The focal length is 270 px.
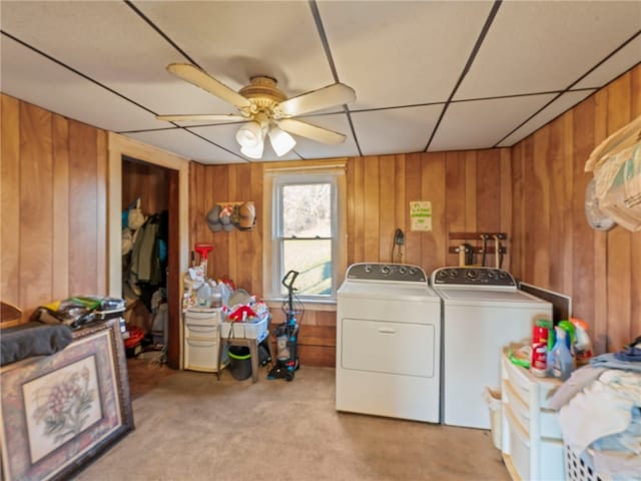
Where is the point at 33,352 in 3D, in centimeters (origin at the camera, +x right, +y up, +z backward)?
(-152, -59, -144)

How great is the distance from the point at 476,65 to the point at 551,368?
160cm

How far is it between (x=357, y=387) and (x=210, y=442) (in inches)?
42.7

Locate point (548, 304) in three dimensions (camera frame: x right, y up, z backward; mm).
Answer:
(1570, -438, -1879)

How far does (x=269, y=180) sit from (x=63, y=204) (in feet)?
5.68

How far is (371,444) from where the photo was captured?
6.00 ft

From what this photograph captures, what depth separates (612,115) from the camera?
1.43 m

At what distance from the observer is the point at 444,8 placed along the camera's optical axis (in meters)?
0.96

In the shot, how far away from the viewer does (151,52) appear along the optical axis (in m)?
1.20

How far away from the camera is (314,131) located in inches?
59.8

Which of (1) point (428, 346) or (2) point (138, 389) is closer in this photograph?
(1) point (428, 346)

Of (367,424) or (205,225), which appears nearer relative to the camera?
(367,424)

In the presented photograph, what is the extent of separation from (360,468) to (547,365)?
1.22 metres

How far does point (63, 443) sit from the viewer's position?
1.54m

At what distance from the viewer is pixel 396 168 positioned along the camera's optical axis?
277 centimetres

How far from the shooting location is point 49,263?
1.81 metres

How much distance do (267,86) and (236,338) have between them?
222cm

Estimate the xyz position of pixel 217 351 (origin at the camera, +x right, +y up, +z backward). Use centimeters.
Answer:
(-103, -112, -275)

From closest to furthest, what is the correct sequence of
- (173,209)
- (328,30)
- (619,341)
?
(328,30)
(619,341)
(173,209)

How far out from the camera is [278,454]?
1.74 m

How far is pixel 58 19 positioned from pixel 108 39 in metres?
0.15

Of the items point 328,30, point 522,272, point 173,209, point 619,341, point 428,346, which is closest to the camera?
point 328,30

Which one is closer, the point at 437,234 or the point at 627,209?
the point at 627,209
